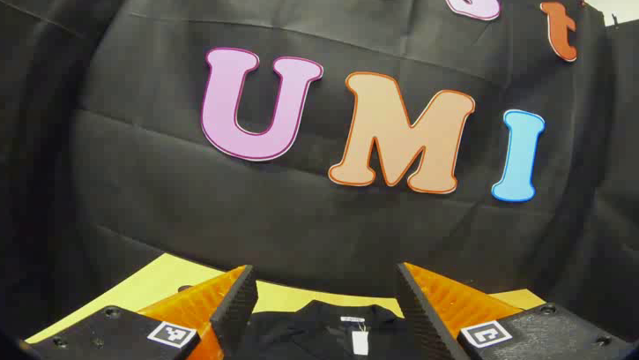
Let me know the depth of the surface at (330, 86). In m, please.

Somewhere near 0.664 m.

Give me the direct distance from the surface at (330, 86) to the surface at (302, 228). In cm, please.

About 41.7 cm, straight-line.

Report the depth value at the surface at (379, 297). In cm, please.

It's 75.0 cm away.

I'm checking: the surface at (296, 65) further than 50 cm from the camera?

Yes

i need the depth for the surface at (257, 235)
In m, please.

The depth is 0.718 m.

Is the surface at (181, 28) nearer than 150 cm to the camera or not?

Yes

